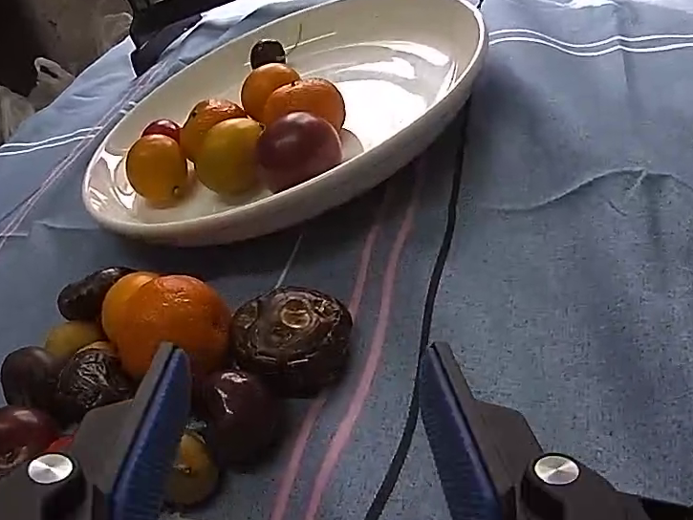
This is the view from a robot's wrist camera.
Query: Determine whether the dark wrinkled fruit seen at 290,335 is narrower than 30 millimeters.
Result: no
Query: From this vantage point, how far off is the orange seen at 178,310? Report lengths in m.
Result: About 0.196 meters from the camera.
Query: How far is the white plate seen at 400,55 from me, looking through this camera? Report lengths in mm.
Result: About 365 millimeters from the camera.
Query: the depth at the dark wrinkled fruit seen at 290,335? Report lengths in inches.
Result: Depth: 7.6 inches.
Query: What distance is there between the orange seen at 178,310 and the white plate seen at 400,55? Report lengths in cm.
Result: The distance is about 23.9 centimeters.
